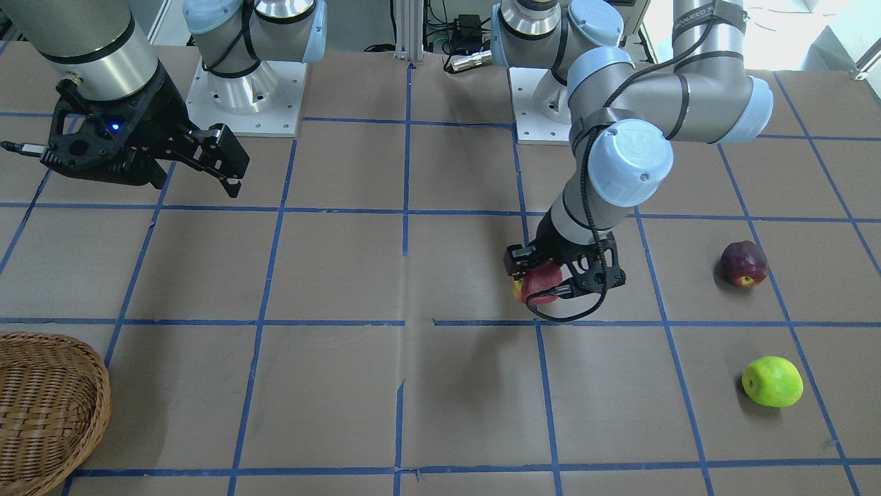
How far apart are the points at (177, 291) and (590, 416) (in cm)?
75.3
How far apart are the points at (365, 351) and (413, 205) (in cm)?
31.7
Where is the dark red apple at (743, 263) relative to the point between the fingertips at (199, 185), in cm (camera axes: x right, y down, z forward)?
83.9, 10.0, 29.7
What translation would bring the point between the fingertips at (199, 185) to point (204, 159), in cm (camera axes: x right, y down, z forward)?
3.9, -1.9, -6.4
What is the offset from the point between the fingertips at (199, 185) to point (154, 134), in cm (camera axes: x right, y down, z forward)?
2.1, -3.1, -12.4
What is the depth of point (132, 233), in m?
0.915
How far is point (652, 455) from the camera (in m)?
0.762
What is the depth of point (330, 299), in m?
0.870
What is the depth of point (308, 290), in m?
0.877
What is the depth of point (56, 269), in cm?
87.3
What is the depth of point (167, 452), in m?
0.733
